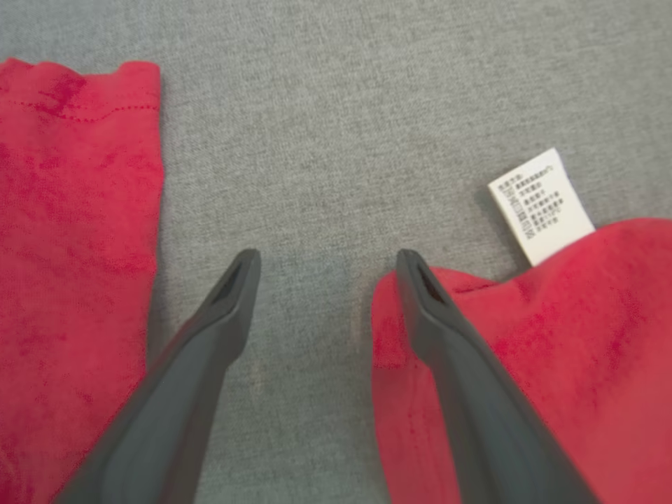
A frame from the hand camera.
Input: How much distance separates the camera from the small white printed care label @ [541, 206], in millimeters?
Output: Close to 113 millimeters.
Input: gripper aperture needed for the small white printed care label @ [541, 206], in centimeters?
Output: Just about 2.6 centimeters.
